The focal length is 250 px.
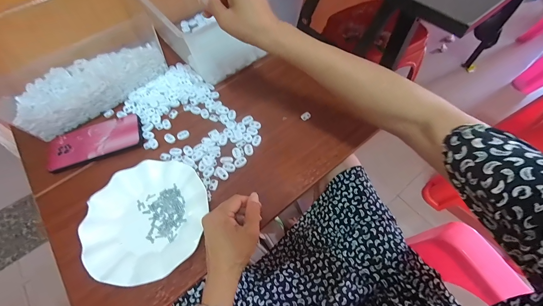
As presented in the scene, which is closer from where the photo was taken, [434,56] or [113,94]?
[113,94]

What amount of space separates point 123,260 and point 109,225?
0.202 feet

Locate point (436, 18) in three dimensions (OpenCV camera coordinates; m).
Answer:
(0.199, -0.163, 0.304)

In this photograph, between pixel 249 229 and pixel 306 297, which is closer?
pixel 249 229

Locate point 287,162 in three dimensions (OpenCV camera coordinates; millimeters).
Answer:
(29, 17, 454)

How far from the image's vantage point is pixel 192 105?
0.516m

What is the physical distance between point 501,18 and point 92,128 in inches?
56.63

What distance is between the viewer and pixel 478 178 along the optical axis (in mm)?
230

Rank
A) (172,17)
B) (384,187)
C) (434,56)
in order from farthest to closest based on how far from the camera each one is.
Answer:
(434,56) > (384,187) > (172,17)

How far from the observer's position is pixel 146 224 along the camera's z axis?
1.290 feet

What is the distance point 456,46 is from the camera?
1.244m

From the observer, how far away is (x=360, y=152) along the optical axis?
0.967 m

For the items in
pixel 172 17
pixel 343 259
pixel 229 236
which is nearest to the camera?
pixel 229 236

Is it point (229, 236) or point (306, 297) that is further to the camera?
point (306, 297)

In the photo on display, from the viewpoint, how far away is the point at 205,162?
17.30 inches

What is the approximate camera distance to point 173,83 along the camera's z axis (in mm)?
528

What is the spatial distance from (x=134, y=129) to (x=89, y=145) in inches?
3.27

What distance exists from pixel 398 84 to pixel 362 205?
10.64 inches

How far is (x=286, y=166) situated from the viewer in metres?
0.452

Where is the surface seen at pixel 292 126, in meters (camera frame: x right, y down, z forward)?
(0.041, -0.051, 0.485)

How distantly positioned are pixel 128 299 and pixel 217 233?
0.157m

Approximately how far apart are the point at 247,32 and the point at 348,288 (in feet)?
1.408

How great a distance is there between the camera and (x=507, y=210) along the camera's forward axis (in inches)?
8.35
